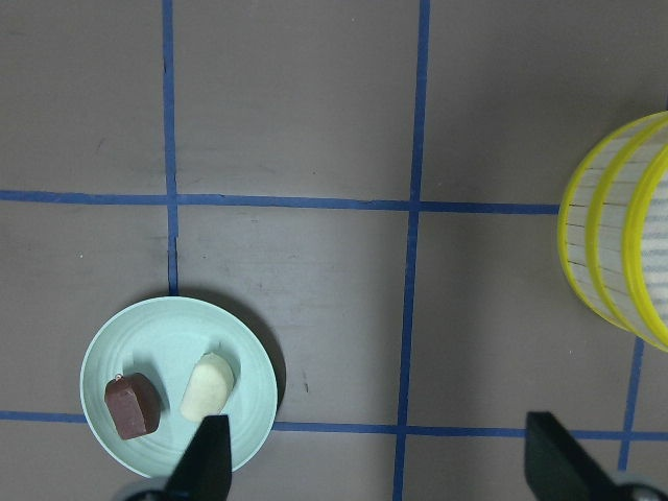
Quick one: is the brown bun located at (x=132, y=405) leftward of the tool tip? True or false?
true
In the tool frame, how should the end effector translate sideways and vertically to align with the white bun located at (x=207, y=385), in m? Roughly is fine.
left: 0.14m; down: 0.10m
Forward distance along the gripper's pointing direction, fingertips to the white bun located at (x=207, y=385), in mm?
about 296mm
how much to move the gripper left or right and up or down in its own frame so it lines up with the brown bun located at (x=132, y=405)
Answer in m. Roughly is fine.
left: 0.21m; down: 0.12m
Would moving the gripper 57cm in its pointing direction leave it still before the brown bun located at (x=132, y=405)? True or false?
false
